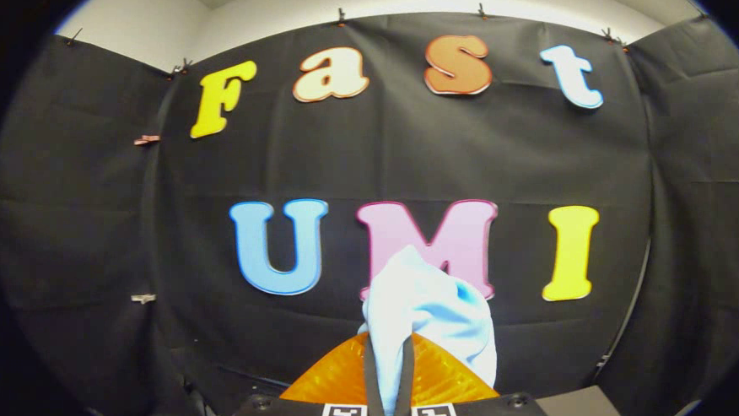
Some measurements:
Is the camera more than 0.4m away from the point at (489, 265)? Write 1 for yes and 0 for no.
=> 1
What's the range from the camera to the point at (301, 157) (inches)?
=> Depth: 29.7in.
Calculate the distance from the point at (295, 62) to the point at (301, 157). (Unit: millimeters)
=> That's roughly 409mm.
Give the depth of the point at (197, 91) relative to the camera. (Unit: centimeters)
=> I'd say 87.8cm.
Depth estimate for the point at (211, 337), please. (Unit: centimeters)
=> The camera is 78.2cm from the point at (211, 337).
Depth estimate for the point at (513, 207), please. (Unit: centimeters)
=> 63.4cm, roughly.
